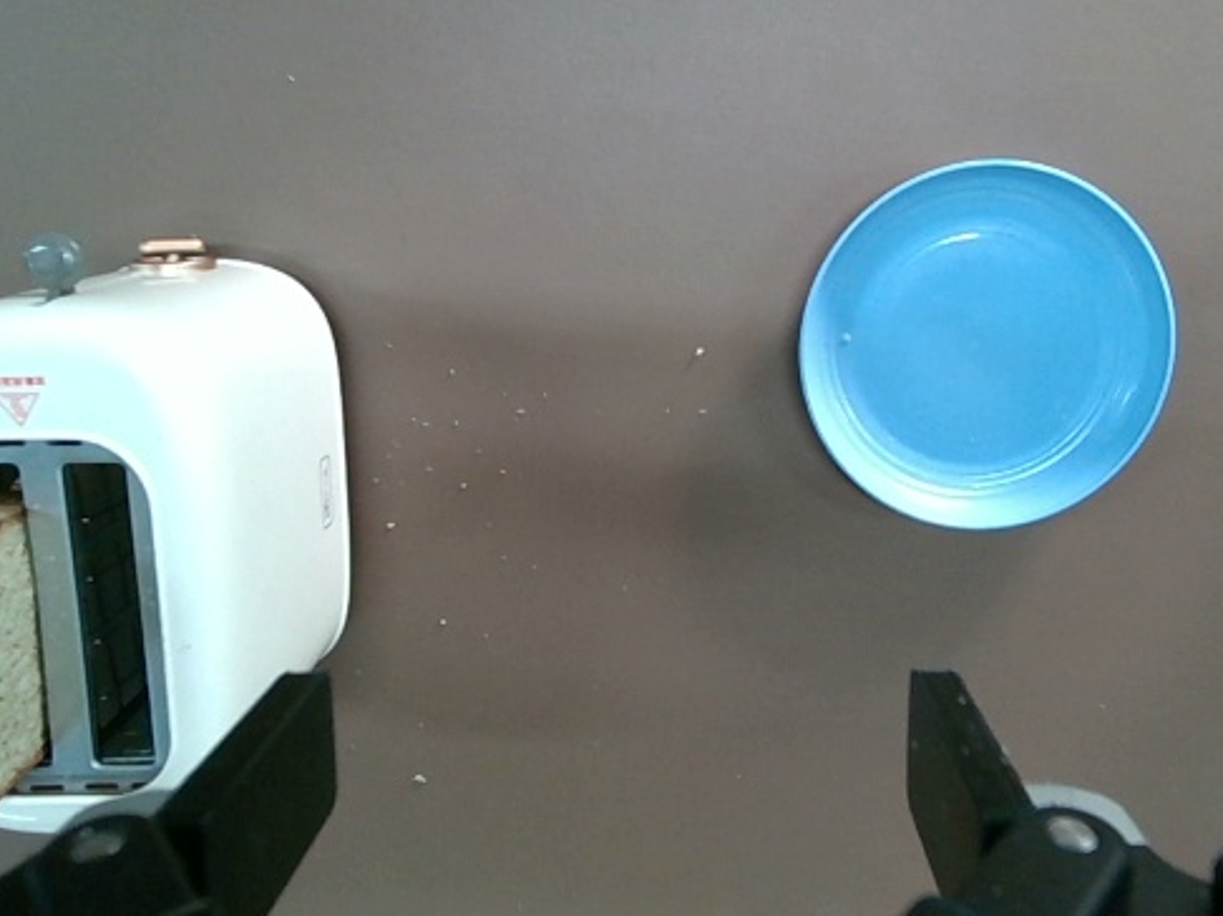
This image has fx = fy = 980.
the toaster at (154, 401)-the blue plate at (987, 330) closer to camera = the toaster
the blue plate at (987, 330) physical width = 19.6 cm
